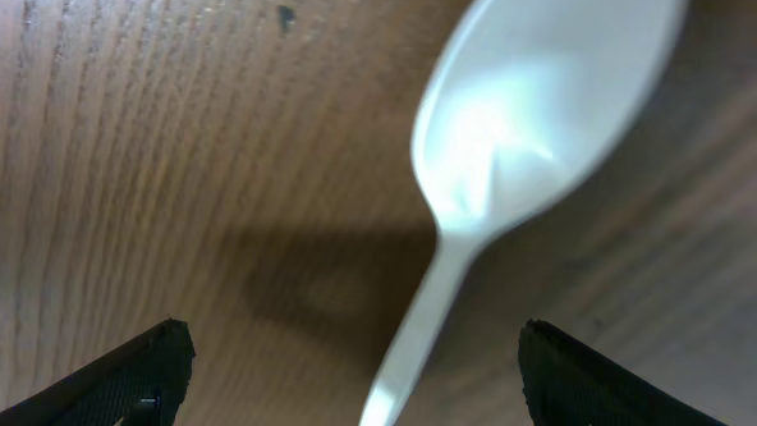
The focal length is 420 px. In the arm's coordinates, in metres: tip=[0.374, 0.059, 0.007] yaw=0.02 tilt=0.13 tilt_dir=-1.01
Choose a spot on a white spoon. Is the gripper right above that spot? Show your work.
White spoon: at (554, 59)
Where the gripper would land: (342, 287)
Error right in the image ≈ 0.036 m
Error up in the image ≈ 0.061 m
Image right, in the arm's axes = (cos(yaw), sin(yaw)) = (cos(0.02), sin(0.02)) = (1.000, 0.020)
Image up, in the arm's axes = (-sin(yaw), cos(yaw)) = (-0.020, 1.000)
Move = error right × image right + error up × image up = 0.036 × (1.000, 0.020) + 0.061 × (-0.020, 1.000) = (0.035, 0.062) m
Target = tip + move = (0.374, 0.059) + (0.035, 0.062) = (0.409, 0.121) m
Distance to move = √(0.035² + 0.062²) = 0.071 m
Lined up (within 0.02 m)? 0.071 ≥ 0.02, so no
